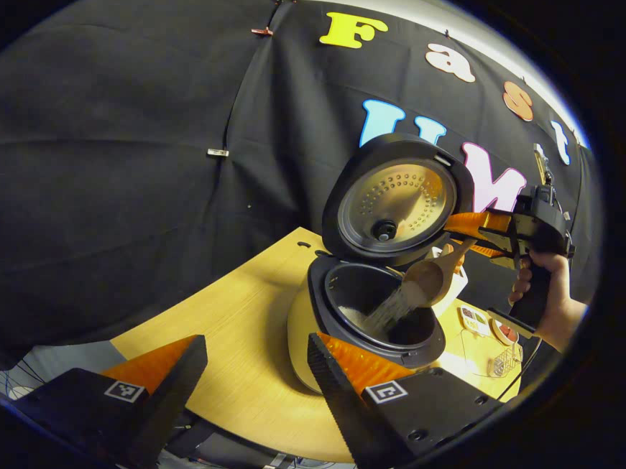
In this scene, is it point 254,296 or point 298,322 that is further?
point 254,296

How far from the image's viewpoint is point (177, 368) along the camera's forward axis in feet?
0.27

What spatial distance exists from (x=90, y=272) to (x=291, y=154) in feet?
2.90

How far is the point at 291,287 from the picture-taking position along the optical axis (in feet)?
1.77

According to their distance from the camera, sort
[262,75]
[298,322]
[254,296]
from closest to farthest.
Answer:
[298,322] < [254,296] < [262,75]

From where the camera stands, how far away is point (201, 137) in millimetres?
701

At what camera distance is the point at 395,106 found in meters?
0.72

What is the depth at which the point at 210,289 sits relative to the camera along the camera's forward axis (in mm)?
419

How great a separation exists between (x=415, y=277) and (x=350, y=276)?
0.12 metres

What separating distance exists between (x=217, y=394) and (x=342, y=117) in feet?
3.24

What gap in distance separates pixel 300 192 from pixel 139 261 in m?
0.69

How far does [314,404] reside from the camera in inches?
10.20

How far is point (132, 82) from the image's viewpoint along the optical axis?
0.33 m

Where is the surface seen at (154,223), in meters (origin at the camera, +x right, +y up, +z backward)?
(-0.546, 0.047, -0.658)

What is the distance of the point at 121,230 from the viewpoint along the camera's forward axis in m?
0.53

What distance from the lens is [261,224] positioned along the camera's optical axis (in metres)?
0.98

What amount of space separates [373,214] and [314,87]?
2.483 ft

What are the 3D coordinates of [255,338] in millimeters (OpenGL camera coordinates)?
(-90, -205, -350)

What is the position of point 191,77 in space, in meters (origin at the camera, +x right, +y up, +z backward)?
(-0.354, 0.600, -0.505)

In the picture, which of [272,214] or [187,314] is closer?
[187,314]

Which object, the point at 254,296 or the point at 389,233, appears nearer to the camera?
the point at 389,233

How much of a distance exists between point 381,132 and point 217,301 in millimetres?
832

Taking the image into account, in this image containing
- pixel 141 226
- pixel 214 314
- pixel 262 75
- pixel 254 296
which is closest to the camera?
pixel 214 314
